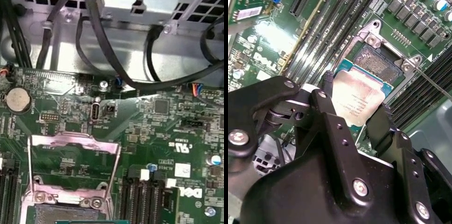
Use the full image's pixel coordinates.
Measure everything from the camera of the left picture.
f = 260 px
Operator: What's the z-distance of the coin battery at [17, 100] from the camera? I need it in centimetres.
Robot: roughly 21.4 centimeters
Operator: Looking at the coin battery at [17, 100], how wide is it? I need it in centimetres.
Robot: roughly 2.1 centimeters
